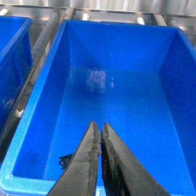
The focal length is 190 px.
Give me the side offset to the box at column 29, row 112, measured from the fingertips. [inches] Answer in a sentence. Measured sideways from the fingers, the position of the box at column 29, row 112 is 3.9 inches to the left.
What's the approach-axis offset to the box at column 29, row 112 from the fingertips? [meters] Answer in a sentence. The forward distance from the fingertips along the tool axis to the box at column 29, row 112 is 0.187 meters.
